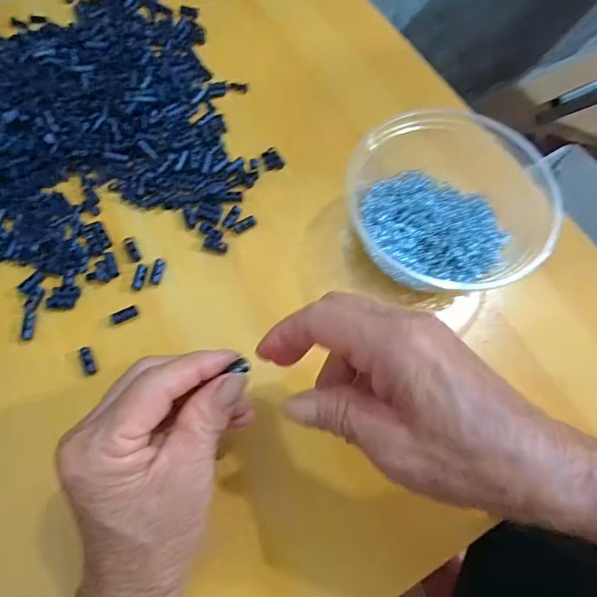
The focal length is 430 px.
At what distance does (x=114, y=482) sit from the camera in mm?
180

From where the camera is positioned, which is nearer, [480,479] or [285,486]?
[480,479]

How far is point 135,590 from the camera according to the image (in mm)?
181

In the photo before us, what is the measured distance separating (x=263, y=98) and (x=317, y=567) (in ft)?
1.17

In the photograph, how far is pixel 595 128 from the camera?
1084mm

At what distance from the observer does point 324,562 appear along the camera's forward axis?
25.0cm

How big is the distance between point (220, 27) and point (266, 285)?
273mm

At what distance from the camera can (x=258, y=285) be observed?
309mm

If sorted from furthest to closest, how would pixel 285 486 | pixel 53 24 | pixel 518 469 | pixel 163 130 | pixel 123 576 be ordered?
1. pixel 53 24
2. pixel 163 130
3. pixel 285 486
4. pixel 123 576
5. pixel 518 469

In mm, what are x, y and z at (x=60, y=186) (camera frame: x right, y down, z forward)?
(-184, -87, 329)

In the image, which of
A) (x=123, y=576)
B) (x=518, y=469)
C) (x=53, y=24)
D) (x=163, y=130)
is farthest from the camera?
(x=53, y=24)

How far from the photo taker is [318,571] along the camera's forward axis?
0.811 ft

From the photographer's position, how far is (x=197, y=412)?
20.5cm

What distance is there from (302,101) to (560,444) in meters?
0.33

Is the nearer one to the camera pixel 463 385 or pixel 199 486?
pixel 463 385

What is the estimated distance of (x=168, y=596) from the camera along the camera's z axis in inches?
7.66

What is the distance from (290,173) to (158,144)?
107 mm

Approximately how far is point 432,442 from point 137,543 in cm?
13.0

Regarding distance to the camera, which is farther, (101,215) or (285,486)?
(101,215)

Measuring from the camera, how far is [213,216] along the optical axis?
0.33 metres

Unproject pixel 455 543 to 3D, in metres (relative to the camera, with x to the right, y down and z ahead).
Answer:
(0.092, 0.144, 0.252)

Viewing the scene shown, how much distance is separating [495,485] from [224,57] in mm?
398

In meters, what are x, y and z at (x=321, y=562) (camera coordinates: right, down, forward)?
(0.013, 0.154, 0.249)
